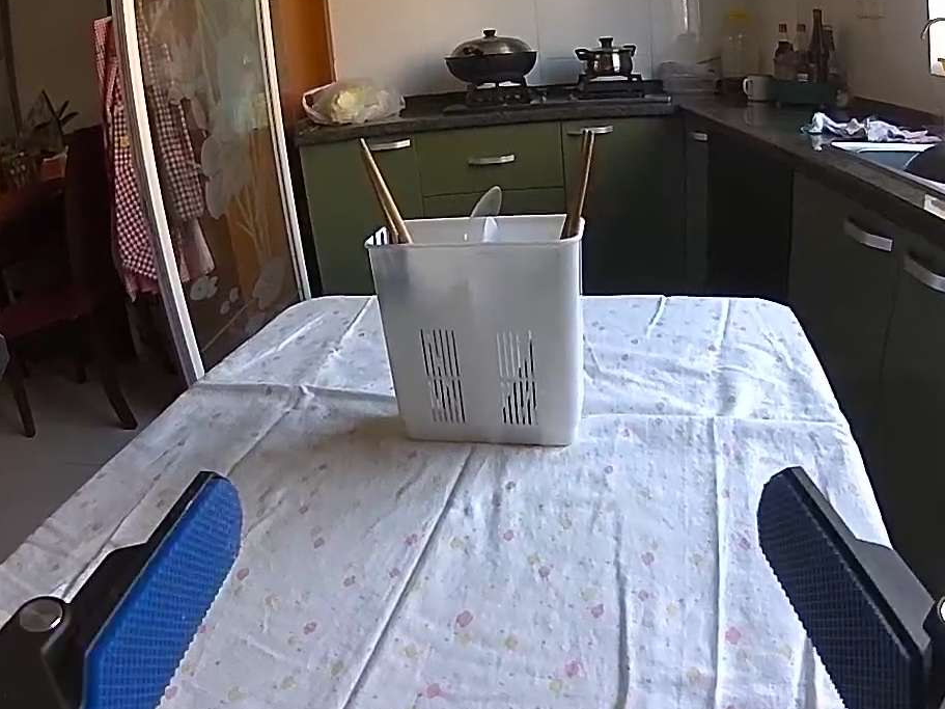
- How wide is the white basket @ (482, 325) from the gripper's point of view? Tell me briefly.
- To fit around the white basket @ (482, 325), the fingers should spread 13.6 cm.
